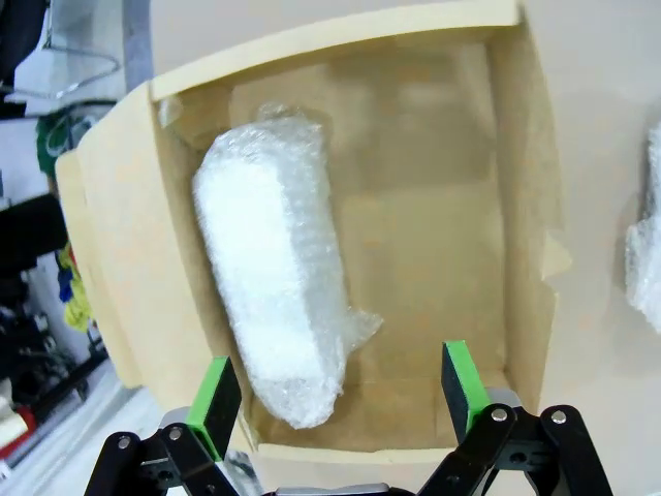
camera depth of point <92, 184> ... 9.8 inches.
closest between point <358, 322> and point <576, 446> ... Point <576, 446>.
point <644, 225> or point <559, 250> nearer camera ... Point <559, 250>.
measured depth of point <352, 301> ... 10.8 inches.
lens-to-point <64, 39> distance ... 48.4 inches.
